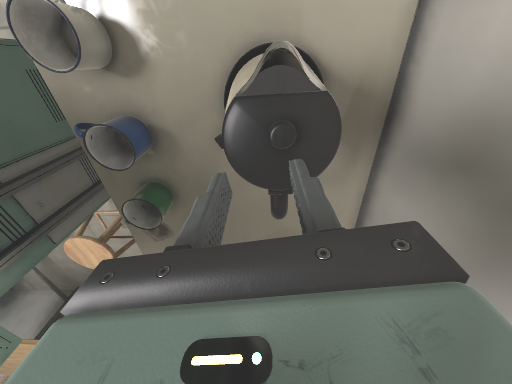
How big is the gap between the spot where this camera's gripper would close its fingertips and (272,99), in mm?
75

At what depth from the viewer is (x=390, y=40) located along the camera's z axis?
32.2 centimetres

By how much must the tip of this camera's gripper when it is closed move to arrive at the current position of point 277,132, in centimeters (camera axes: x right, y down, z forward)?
(1.6, -3.9, 1.6)

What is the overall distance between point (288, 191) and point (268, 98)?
10.2cm

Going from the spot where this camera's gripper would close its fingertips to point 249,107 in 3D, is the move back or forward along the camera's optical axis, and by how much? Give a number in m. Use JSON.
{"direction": "forward", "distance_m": 0.026}

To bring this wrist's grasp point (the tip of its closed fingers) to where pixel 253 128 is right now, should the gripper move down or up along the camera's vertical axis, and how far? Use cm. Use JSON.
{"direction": "up", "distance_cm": 4.8}

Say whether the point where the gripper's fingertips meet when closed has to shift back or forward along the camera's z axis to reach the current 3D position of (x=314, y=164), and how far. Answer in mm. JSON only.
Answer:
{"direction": "forward", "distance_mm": 54}

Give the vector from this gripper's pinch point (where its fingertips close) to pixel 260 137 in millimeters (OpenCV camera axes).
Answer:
(2, -41, 38)

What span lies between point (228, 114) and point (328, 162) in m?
0.111

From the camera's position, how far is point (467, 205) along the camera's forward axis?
0.246 meters

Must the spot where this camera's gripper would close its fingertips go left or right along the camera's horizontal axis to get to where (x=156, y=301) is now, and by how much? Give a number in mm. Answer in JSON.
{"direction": "left", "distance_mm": 30}

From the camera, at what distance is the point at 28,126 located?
1.888 feet

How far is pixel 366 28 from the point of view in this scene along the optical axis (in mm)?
315

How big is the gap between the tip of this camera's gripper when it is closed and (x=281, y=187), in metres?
0.078

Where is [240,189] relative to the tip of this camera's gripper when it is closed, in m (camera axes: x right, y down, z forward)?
(-0.041, 0.005, 0.339)

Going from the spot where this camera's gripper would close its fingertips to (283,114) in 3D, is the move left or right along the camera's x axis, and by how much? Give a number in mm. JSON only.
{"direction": "right", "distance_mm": 22}

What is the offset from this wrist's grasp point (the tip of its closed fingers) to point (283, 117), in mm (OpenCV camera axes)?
(22, -57, 28)

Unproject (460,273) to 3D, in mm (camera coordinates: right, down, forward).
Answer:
(47, 19, 46)

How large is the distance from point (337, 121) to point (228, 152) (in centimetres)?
10.8

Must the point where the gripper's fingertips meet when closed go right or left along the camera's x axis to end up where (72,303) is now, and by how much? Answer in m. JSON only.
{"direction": "left", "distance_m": 0.059}
